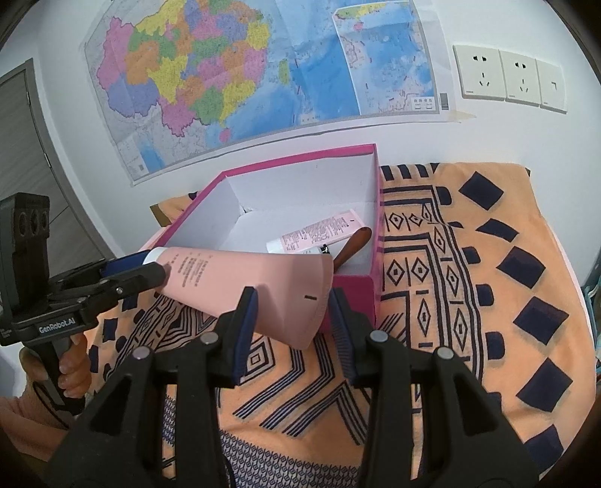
> What is the distance between the camera and the point at (282, 146)? I need it in cm.
41.0
> Estimate the distance from the camera to the point at (143, 229). I need it in cm.
86.6
> Report the depth value at the point at (269, 136). I need it in cm.
40.5
> What depth would a depth sensor at the camera report for the point at (474, 180)? I need it in cm.
26.9
> How much farther away does the point at (109, 317) sit than the point at (356, 248)? I need it in cm.
5.1
